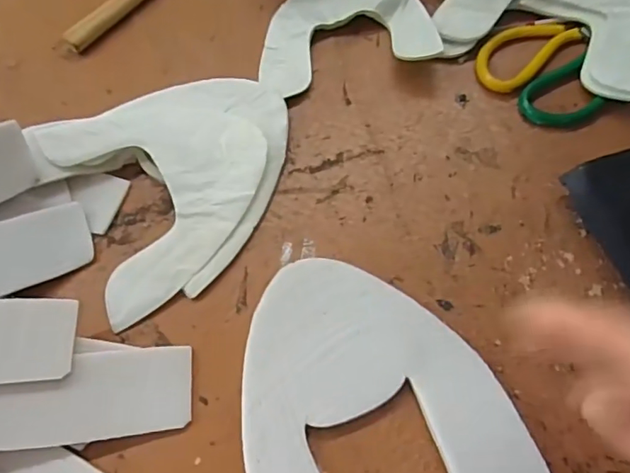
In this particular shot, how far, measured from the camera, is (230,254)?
0.409 m

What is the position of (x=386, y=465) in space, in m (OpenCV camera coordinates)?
(0.046, 0.147, 0.345)

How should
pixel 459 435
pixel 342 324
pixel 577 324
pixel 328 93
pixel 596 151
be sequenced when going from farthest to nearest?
pixel 328 93, pixel 596 151, pixel 342 324, pixel 459 435, pixel 577 324

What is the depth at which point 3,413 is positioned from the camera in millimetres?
347

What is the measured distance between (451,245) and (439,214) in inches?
1.10

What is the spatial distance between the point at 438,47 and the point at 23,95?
0.390 meters

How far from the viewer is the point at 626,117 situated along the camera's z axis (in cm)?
43.3

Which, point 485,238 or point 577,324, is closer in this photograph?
point 577,324

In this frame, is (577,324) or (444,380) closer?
(577,324)

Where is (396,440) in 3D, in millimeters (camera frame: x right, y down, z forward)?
(53, 133, 350)

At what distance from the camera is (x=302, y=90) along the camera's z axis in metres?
0.470

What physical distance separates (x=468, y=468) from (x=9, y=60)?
21.55 inches

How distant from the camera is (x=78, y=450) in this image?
35.5 cm

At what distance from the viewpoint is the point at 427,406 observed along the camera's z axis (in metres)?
0.348

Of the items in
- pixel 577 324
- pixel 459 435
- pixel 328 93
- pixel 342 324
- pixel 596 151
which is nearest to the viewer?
pixel 577 324

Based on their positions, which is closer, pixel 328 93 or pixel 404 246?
pixel 404 246

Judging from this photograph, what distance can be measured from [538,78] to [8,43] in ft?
1.721

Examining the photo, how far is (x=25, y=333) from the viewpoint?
0.354m

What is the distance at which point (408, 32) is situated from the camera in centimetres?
47.4

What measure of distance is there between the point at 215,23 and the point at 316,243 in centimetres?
27.8

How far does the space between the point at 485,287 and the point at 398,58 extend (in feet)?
0.717

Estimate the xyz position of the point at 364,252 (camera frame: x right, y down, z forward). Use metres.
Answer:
(0.039, 0.012, 0.408)

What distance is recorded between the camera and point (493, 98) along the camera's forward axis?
0.458m
